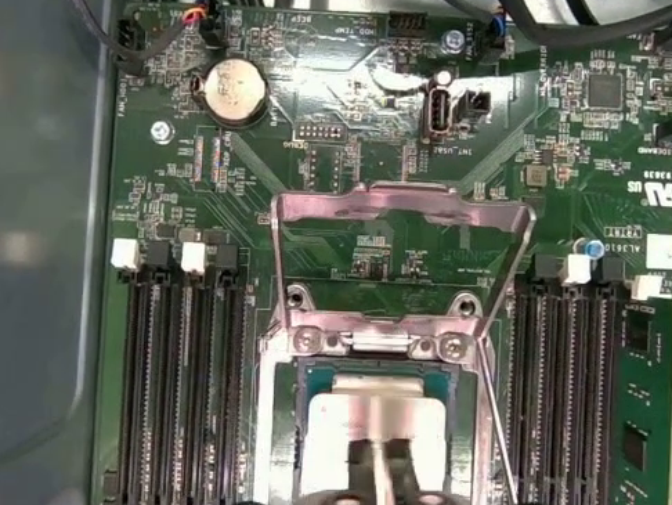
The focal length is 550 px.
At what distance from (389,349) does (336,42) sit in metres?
0.102

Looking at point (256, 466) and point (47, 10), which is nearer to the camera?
point (47, 10)

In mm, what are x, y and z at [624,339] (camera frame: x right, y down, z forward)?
(90, 27, 170)

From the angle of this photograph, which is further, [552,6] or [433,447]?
[552,6]

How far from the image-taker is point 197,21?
0.547 ft

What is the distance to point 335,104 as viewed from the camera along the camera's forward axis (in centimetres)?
18.0

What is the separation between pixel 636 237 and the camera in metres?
0.180

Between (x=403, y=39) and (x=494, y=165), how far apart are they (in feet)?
0.170

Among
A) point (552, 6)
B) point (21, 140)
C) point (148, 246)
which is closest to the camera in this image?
point (21, 140)

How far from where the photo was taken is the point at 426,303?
0.179 meters

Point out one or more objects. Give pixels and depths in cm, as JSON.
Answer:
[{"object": "green motherboard", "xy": [362, 105], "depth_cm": 18.0}, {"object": "raised metal load plate", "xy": [397, 222], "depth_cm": 18.0}]

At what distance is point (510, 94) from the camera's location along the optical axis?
7.08 inches

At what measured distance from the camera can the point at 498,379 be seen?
0.178 metres

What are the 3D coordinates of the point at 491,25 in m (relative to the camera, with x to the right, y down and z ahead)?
(0.048, -0.070, 0.165)

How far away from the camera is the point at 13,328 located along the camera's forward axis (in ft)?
0.449

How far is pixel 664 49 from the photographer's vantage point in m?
0.180

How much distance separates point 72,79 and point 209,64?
0.042 m

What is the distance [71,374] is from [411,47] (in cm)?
14.9
